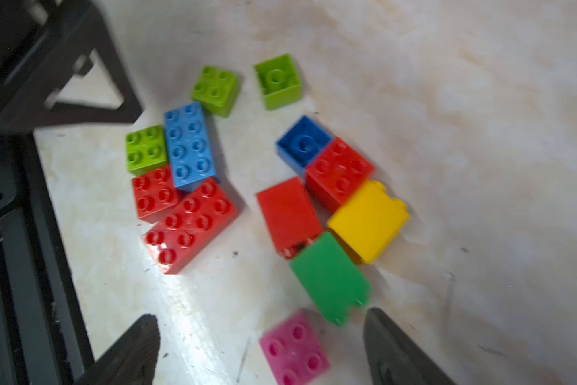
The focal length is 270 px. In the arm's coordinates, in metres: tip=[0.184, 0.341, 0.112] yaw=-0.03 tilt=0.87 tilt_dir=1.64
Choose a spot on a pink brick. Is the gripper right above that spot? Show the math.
Pink brick: pixel (293, 352)
Spot straight below the gripper: (279, 313)
Error right in the picture ≈ 0.009 m
Error up in the picture ≈ -0.019 m
Picture right, in the arm's axes = (cos(yaw), sin(yaw)) = (cos(-0.03), sin(-0.03)) = (1.000, -0.030)
Picture up, in the arm's axes = (-sin(yaw), cos(yaw)) = (0.030, 1.000)
Move = error right · picture right + error up · picture up = 0.009 · (1.000, -0.030) + (-0.019) · (0.030, 1.000) = (0.008, -0.019) m
Target = tip + move = (0.184, 0.341) + (0.008, -0.019) = (0.192, 0.322) m
Length of the move = √(0.008² + (-0.019)²) = 0.021 m
Lined up (within 0.02 m)? 0.021 ≥ 0.02, so no
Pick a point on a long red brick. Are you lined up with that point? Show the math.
Long red brick: pixel (190, 224)
Spot straight below the gripper: (279, 313)
Error right in the picture ≈ -0.062 m
Error up in the picture ≈ 0.053 m
Picture right, in the arm's axes = (cos(yaw), sin(yaw)) = (cos(-0.03), sin(-0.03)) = (1.000, -0.030)
Picture up, in the arm's axes = (-sin(yaw), cos(yaw)) = (0.030, 1.000)
Move = error right · picture right + error up · picture up = -0.062 · (1.000, -0.030) + 0.053 · (0.030, 1.000) = (-0.060, 0.055) m
Target = tip + move = (0.184, 0.341) + (-0.060, 0.055) = (0.124, 0.396) m
Length of the move = √((-0.060)² + 0.055²) = 0.081 m
Lined up (within 0.02 m)? 0.081 ≥ 0.02, so no
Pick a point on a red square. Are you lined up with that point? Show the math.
Red square: pixel (155, 193)
Spot straight below the gripper: (279, 313)
Error right in the picture ≈ -0.091 m
Error up in the picture ≈ 0.076 m
Picture right, in the arm's axes = (cos(yaw), sin(yaw)) = (cos(-0.03), sin(-0.03)) = (1.000, -0.030)
Picture up, in the arm's axes = (-sin(yaw), cos(yaw)) = (0.030, 1.000)
Move = error right · picture right + error up · picture up = -0.091 · (1.000, -0.030) + 0.076 · (0.030, 1.000) = (-0.089, 0.079) m
Target = tip + move = (0.184, 0.341) + (-0.089, 0.079) = (0.095, 0.420) m
Length of the move = √((-0.089)² + 0.079²) = 0.119 m
Lined up (within 0.02 m)? 0.119 ≥ 0.02, so no
